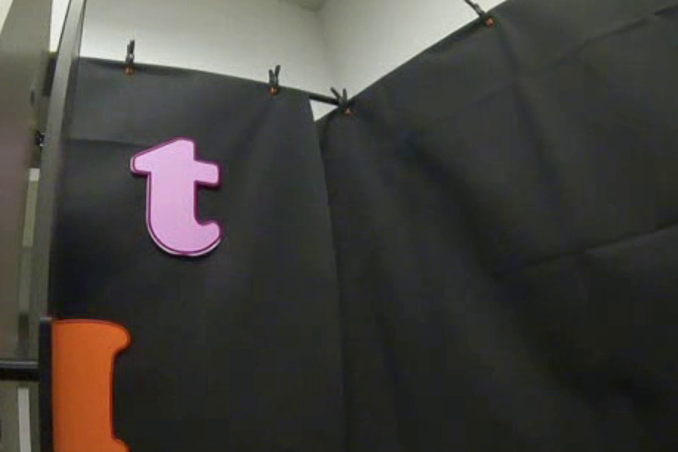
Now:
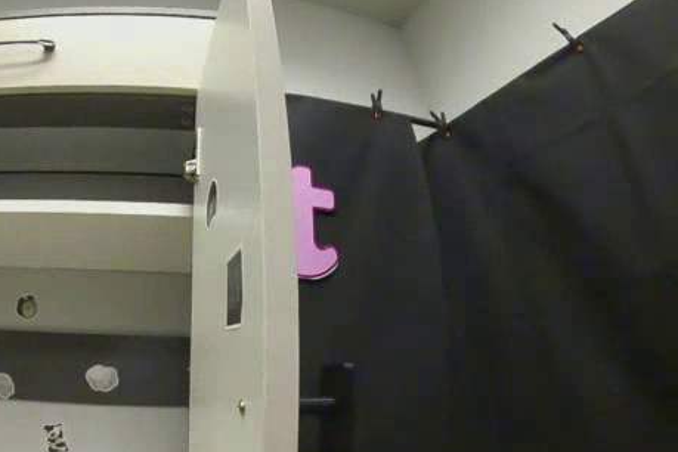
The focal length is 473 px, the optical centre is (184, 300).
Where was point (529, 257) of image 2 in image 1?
[425, 233]
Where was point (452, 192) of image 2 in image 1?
[349, 168]
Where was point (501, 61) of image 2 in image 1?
[411, 38]
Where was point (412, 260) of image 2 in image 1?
[301, 237]
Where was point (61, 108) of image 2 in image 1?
out of view
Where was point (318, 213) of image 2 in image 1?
[200, 187]
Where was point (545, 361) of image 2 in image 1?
[443, 340]
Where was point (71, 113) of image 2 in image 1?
out of view
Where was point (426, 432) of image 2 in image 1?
[318, 413]
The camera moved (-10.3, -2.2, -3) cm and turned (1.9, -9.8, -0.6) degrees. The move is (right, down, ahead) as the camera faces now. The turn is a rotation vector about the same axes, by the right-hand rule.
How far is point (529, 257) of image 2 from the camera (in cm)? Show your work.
Same point in image 1: (425, 233)
Lens distortion: too large to triangulate
Estimated depth ≈ 89.5 cm
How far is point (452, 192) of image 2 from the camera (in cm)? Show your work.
Same point in image 1: (349, 168)
Lens distortion: too large to triangulate
Estimated depth ≈ 118.7 cm
